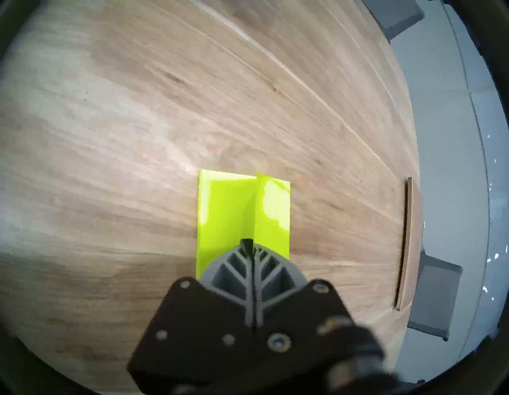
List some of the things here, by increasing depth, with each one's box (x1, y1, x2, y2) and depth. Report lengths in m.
1. yellow sticky note pad: [196, 170, 290, 278], 0.129 m
2. brown wooden board: [396, 177, 423, 311], 0.391 m

